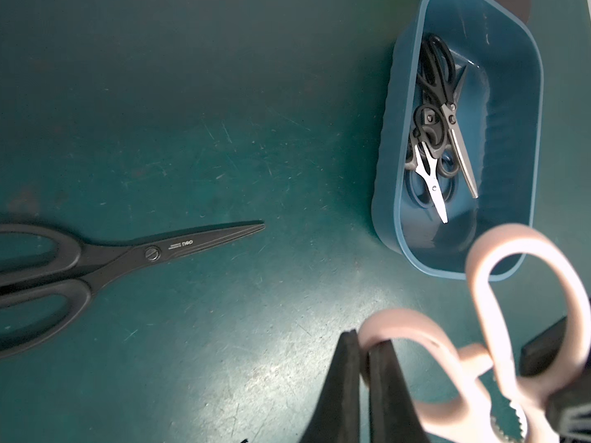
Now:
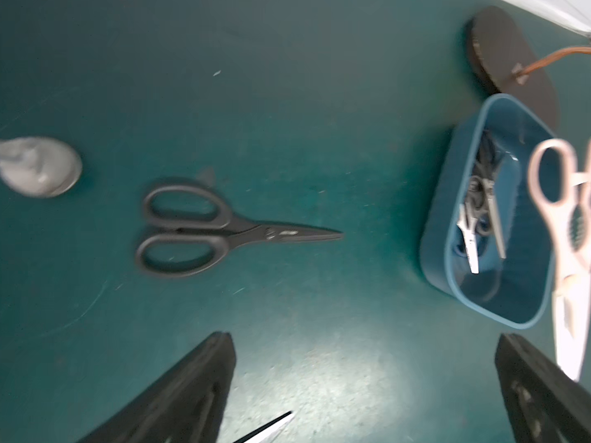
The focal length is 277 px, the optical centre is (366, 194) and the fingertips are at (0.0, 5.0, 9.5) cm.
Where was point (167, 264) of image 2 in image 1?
[5, 336]
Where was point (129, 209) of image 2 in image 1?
out of view
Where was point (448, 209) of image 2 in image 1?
[393, 158]
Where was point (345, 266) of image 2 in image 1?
[276, 260]
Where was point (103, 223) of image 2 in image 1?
out of view
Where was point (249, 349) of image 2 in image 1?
[167, 397]
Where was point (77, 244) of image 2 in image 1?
out of view
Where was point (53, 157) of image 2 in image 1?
out of view
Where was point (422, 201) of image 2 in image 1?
[367, 153]
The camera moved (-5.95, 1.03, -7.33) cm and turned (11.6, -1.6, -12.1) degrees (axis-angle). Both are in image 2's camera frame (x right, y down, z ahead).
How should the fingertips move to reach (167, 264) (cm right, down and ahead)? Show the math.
Same point in image 1: (5, 336)
Lens distortion: small
With the camera's turn undone = (5, 336) rotated by (-11.6, 1.6, 12.1) degrees = (-39, 319)
Parallax in x = -39 - 167 = -206 px
Pixels from centre = -39 - 366 = -405 px
Depth = (focal length * move right - pixels from centre * move ahead) / parallax = (277 * (-5.95) - (-405) * (-7.33)) / (-206) = (-1648.15 - 2968.65) / (-206) = -4616.8 / (-206) = 22.4 cm
Right of the camera ≈ -16.2 cm
Down from the camera ≈ 5.3 cm
Offset = (right, down, depth) - fingertips = (-16.2, 5.3, 22.4) - (0.0, 5.0, 9.5) = (-16.2, 0.3, 12.9) cm
If I closed now, would that point be between the fingertips? no
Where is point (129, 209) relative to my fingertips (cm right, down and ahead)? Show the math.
Same point in image 1: out of view, so can't triangulate
Depth by eye ≈ 21.9 cm
Right of the camera = (x - centre x) * depth / focal length = (129 - 366) * 21.9 / 277 = -18.7 cm
Down from the camera = (y - centre y) * depth / focal length = (209 - 194) * 21.9 / 277 = 1.2 cm
Offset = (right, down, depth) - fingertips = (-18.7, 1.2, 21.9) - (0.0, 5.0, 9.5) = (-18.7, -3.8, 12.4) cm
If I closed now, would that point be between the fingertips? no
